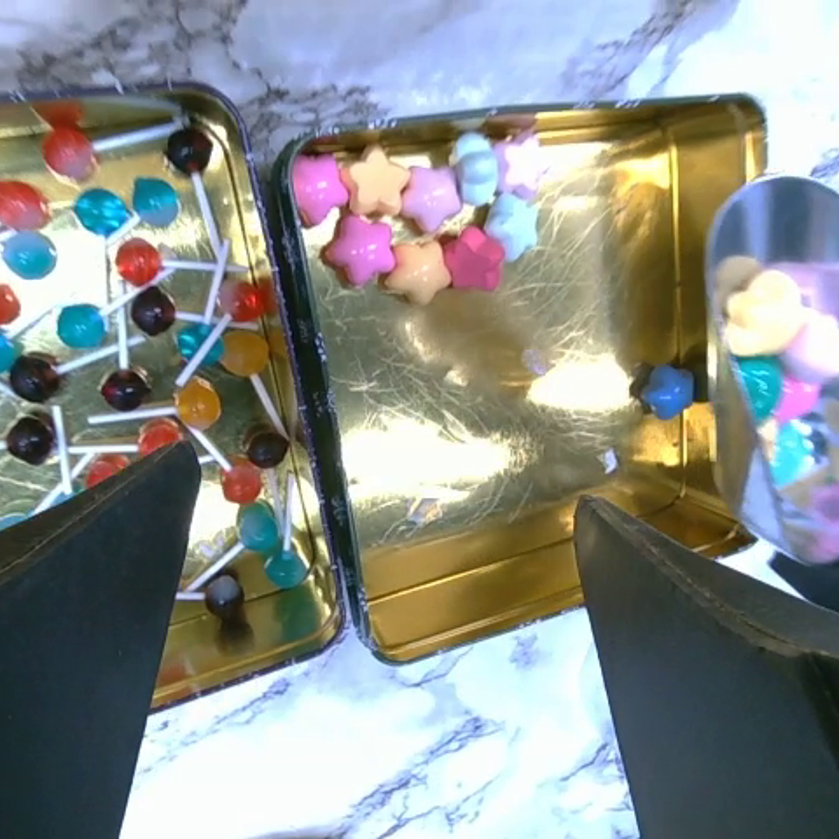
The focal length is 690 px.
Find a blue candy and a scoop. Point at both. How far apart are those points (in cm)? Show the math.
Blue candy: at (27, 252), depth ≈ 20.3 cm
Scoop: at (811, 402), depth ≈ 19.2 cm
Offset in the image plane ≈ 23.3 cm
Depth offset = 20.3 - 19.2 = 1.1 cm
Straight-line distance = sqrt(offset in the image plane^2 + depth offset^2) = sqrt(23.3^2 + 1.1^2) = 23.3 cm
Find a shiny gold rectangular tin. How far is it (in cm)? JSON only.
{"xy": [469, 411], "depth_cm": 27.4}
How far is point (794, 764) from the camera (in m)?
0.067
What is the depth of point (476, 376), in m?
0.272
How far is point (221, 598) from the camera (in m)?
0.245
